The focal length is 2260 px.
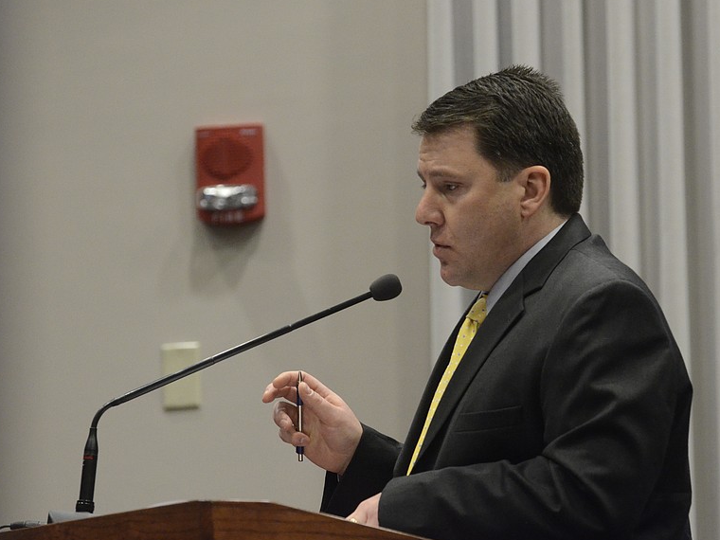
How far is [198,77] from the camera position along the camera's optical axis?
7.21 meters

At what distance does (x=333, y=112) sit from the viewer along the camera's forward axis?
7.07 m

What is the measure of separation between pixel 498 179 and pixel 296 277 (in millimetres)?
2687

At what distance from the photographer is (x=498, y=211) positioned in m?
4.39

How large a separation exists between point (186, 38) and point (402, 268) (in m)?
1.06

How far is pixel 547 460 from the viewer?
3.63 metres

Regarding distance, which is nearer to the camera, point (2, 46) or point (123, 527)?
point (123, 527)

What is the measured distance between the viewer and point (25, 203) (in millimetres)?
7292

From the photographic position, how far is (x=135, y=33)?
23.9 ft

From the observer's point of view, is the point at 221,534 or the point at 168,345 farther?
the point at 168,345

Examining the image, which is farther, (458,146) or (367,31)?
(367,31)

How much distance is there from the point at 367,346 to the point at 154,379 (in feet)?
2.26

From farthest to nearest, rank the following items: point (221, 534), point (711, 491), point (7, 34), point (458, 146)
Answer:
1. point (7, 34)
2. point (711, 491)
3. point (458, 146)
4. point (221, 534)

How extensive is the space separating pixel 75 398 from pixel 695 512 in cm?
203

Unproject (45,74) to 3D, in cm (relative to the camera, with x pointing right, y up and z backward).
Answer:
(-103, 64, -735)

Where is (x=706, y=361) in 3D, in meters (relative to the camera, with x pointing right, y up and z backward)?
(0.97, -0.26, -6.34)

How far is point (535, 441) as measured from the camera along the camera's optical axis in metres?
3.85

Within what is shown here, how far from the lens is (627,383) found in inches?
143

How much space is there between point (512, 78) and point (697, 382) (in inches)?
81.3

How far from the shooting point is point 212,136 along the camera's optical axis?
7.09 meters

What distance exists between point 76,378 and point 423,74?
1.46 metres

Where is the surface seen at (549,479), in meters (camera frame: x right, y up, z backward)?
(0.30, -0.33, -3.58)

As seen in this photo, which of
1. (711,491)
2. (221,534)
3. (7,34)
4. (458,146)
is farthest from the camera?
(7,34)
